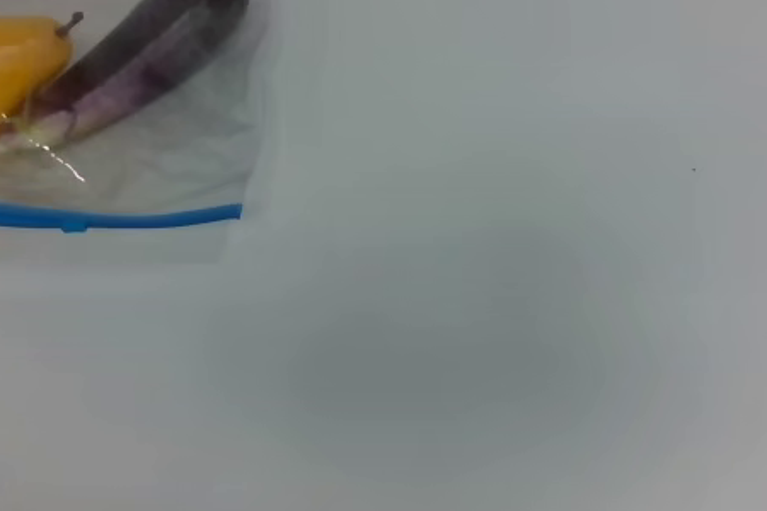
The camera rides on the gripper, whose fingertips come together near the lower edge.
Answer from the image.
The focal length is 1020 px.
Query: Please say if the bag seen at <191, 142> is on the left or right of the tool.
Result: Left
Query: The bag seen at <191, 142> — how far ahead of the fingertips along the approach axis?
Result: Approx. 42.4 centimetres
